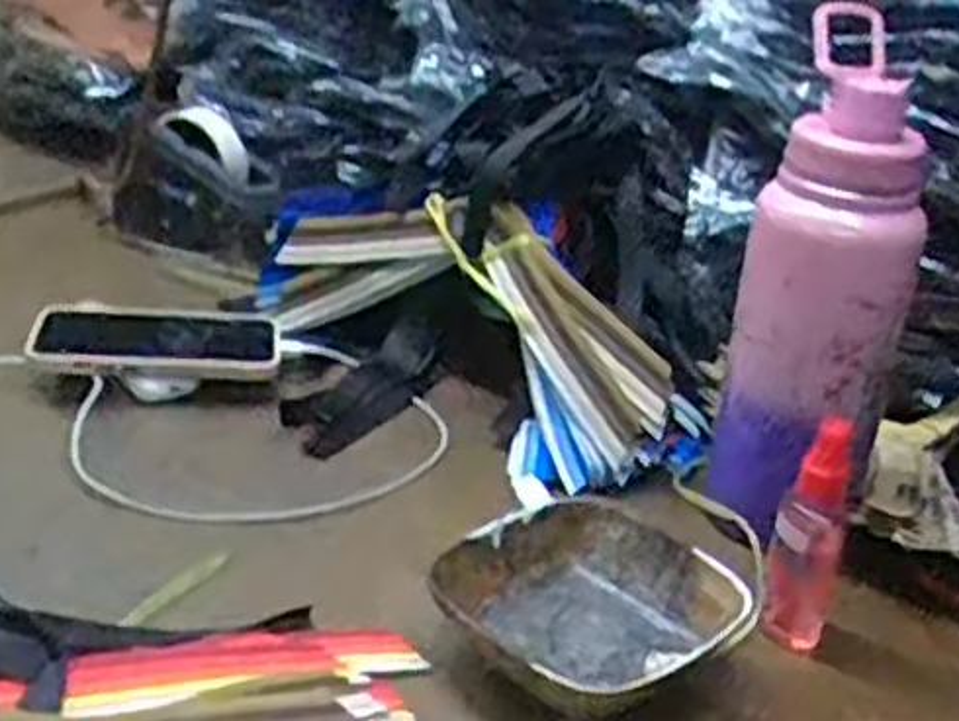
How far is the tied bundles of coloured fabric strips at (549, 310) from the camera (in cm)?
82.4
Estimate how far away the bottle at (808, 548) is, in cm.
60.5
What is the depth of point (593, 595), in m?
0.567
